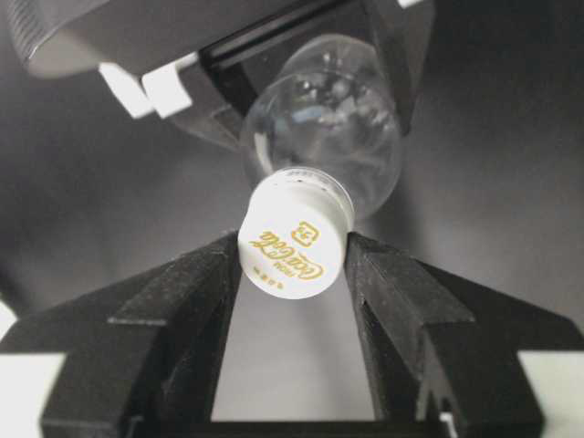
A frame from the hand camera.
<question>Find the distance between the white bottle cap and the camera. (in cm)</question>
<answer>Roughly 16.2 centimeters</answer>
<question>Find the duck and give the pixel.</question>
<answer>Can't see any duck</answer>
